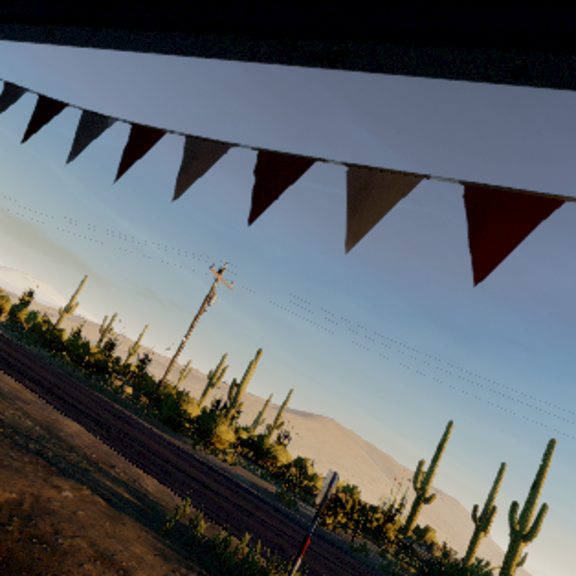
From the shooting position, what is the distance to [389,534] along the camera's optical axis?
30971mm

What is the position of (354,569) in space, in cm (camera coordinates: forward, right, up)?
(1549, 142, -666)

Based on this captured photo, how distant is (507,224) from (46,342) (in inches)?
1286

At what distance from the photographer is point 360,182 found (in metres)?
2.60

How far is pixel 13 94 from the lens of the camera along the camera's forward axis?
3983mm

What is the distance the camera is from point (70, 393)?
1783 centimetres

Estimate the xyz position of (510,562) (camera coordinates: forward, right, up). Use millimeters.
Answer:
(40655, 12911, -16241)

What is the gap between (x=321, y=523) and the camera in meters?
21.8

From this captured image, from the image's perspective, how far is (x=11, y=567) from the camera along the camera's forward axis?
4809 mm

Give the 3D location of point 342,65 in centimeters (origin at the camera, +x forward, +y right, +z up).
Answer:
(321, 28, 124)

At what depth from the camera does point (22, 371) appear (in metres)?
16.3

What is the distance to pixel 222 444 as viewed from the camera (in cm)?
2552

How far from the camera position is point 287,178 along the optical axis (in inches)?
109
